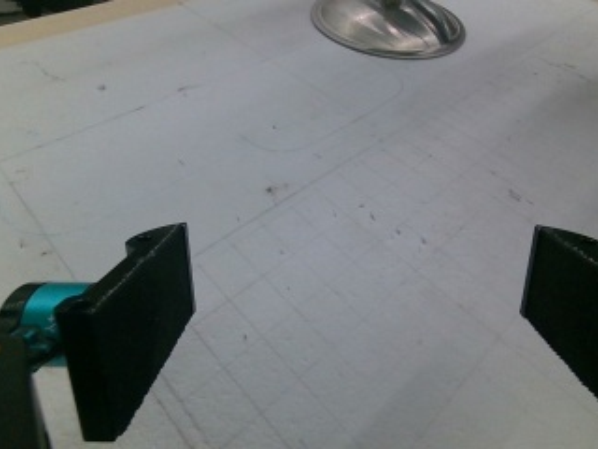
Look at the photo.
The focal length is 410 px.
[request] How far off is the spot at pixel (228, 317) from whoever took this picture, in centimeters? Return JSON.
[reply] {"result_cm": 18.1}
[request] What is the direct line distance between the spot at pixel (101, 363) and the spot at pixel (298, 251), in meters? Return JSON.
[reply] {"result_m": 0.146}
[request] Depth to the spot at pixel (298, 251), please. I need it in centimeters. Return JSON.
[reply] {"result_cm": 20.5}
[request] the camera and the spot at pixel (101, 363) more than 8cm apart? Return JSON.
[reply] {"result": false}
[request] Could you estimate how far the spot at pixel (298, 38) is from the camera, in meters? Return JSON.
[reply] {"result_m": 0.354}
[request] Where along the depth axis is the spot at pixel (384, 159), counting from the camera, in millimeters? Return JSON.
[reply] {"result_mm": 254}
